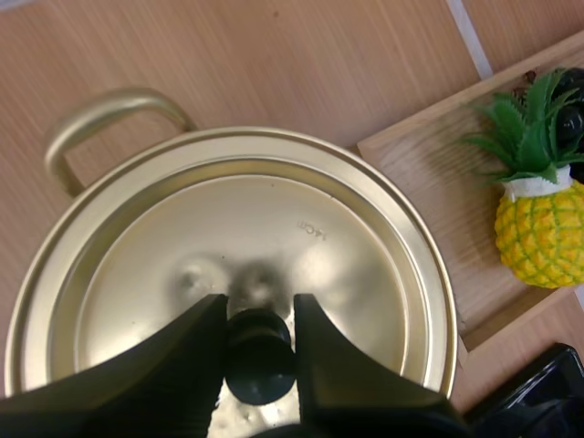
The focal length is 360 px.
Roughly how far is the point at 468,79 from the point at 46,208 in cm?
28.7

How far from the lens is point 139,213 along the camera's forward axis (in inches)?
5.34

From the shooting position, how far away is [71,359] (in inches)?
5.16

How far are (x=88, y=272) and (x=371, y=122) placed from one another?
187 millimetres

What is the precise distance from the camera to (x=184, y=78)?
210 mm

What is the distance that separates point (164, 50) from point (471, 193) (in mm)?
220

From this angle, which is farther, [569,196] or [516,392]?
[516,392]

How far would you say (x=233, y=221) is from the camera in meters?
0.143

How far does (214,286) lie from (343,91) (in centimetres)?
15.8

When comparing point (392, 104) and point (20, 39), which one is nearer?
point (20, 39)

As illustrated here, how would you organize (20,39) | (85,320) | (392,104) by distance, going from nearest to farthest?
(85,320) → (20,39) → (392,104)

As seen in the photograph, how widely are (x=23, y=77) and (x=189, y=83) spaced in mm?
86

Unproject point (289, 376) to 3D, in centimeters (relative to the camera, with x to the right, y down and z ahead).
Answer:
(-0.3, 5.2, 11.5)

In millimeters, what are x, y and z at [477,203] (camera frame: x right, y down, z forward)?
(127, -10, 250)

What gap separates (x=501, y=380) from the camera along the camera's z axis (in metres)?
0.265

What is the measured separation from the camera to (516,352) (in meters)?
0.268

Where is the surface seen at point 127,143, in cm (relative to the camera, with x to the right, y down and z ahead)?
(-9.8, -4.2, 20.2)

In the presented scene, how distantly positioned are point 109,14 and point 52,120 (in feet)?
0.227

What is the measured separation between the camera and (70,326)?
5.20 inches

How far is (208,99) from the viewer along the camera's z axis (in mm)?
213

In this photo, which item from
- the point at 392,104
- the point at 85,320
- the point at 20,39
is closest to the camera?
the point at 85,320

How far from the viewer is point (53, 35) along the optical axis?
193 millimetres

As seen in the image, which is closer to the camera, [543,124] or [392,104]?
[543,124]
